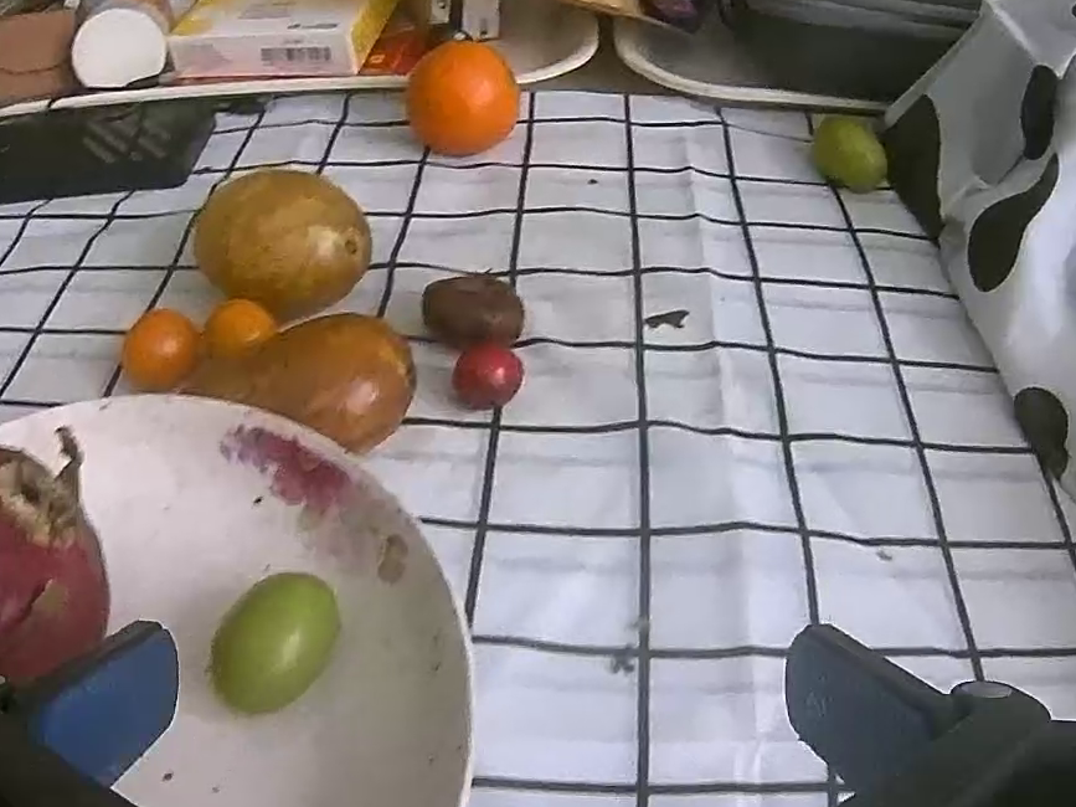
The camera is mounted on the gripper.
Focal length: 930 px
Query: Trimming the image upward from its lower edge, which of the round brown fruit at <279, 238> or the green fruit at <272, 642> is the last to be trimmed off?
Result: the round brown fruit
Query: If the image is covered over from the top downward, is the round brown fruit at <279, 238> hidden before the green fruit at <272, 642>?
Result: yes
